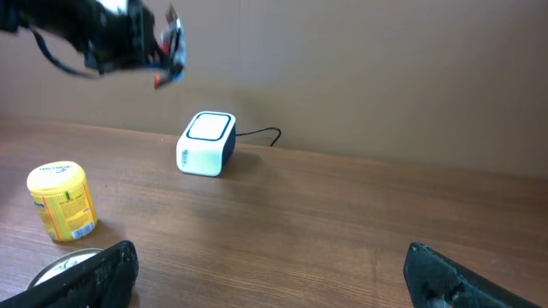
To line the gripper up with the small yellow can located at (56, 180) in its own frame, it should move 10.1 inches to the left and 3.7 inches down.
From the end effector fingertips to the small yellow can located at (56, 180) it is 13.6 inches.
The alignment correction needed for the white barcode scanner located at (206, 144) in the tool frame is 4.7 inches to the left and 4.9 inches down.
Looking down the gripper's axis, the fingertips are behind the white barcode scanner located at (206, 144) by 15.5 inches.
